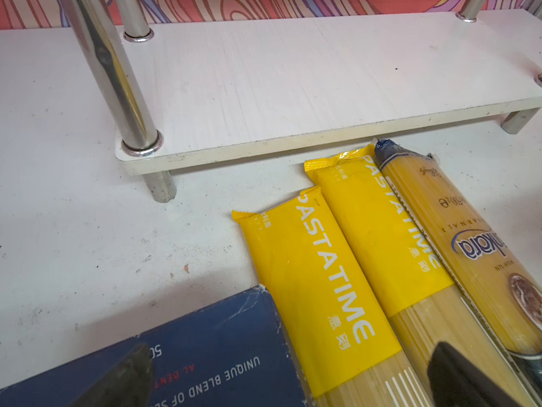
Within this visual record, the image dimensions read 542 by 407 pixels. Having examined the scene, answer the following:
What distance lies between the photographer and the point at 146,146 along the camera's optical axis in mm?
226

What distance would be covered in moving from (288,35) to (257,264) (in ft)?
0.859

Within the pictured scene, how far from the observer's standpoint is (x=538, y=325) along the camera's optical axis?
194mm

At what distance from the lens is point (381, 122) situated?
26.3cm

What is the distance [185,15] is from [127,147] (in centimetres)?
39.0

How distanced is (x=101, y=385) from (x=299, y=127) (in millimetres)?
218

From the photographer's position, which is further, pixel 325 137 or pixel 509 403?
pixel 325 137

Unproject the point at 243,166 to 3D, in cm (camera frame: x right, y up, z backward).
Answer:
(-2.9, 3.8, -31.0)

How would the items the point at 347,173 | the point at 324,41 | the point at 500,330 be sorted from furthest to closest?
the point at 324,41 > the point at 347,173 > the point at 500,330

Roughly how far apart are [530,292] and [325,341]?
17.5 cm

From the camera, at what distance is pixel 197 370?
0.143 meters

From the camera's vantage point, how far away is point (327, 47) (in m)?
0.328

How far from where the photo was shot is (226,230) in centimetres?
26.7

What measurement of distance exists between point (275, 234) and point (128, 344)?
0.415 feet

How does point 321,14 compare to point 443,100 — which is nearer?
point 443,100

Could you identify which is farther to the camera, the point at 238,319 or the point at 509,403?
the point at 238,319

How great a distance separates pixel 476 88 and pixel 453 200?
0.142 m

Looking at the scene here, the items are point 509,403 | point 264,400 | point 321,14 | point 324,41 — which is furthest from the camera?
point 321,14

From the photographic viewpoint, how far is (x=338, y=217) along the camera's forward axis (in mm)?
260

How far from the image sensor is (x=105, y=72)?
17.6 centimetres

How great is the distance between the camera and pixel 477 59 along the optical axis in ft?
1.101

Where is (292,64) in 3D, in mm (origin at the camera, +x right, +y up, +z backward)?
(25, 143, -306)

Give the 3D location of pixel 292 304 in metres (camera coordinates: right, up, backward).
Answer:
(0.017, -0.071, -0.209)
